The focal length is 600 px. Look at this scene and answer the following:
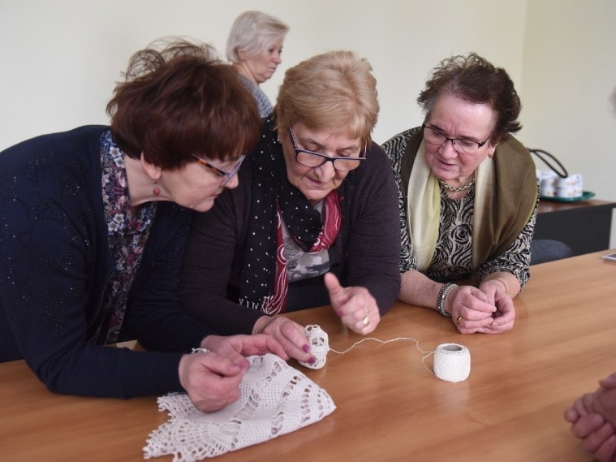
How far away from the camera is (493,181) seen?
5.97 feet

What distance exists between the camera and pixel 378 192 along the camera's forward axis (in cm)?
165

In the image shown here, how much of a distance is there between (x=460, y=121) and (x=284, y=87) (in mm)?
514

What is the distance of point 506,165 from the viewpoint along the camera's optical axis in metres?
1.80

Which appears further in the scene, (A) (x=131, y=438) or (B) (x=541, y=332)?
(B) (x=541, y=332)

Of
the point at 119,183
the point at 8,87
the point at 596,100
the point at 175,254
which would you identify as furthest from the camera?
the point at 596,100

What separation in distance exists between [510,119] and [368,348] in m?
0.80

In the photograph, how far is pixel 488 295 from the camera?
152 centimetres

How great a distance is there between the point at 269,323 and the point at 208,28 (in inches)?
119

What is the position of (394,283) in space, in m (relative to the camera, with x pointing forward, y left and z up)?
(1.62, -0.23, -0.14)

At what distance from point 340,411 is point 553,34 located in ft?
15.1

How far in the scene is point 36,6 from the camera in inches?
132

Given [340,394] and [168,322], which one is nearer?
[340,394]

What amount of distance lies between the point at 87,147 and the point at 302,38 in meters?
3.32

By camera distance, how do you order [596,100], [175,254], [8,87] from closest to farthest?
[175,254] < [8,87] < [596,100]

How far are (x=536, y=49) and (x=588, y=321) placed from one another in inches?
161

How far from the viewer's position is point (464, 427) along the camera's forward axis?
103 centimetres

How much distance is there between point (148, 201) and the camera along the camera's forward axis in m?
1.32

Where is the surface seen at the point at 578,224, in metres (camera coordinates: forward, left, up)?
(3.52, -1.58, 0.04)

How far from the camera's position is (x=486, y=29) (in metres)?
5.07

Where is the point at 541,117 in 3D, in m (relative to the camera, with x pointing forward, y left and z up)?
(4.90, -1.90, 0.92)

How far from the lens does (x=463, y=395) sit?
3.76ft

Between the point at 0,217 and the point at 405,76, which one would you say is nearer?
the point at 0,217
